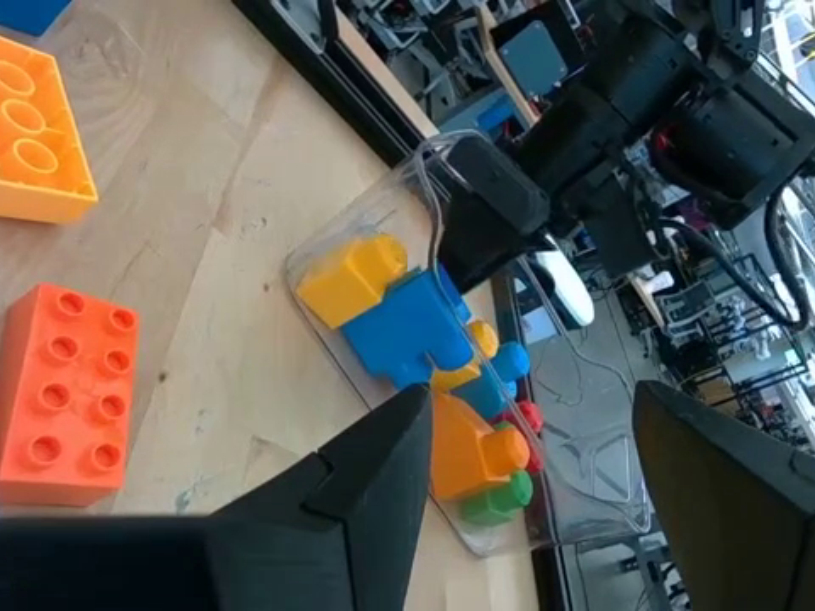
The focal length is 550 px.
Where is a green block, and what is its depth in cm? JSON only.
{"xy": [488, 508], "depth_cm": 34.3}
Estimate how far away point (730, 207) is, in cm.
30.6
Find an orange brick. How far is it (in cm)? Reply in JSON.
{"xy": [58, 406], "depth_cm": 15.7}
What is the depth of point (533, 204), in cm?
27.9
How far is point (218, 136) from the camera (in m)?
0.31
